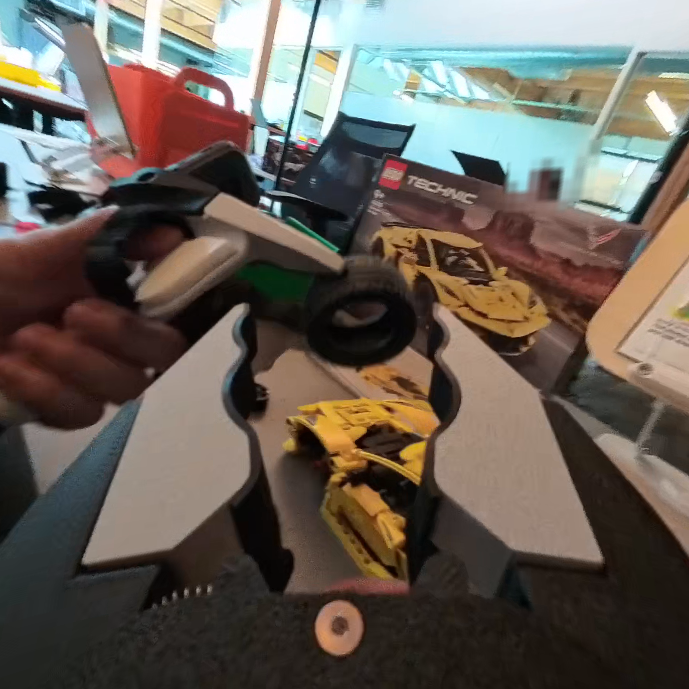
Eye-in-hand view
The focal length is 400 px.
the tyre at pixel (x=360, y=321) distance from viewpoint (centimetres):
15.8
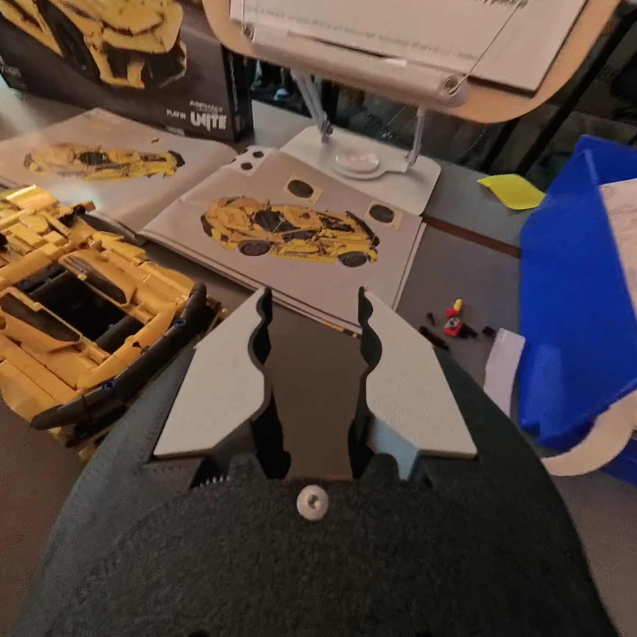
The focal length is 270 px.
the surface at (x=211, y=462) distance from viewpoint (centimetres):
6.2
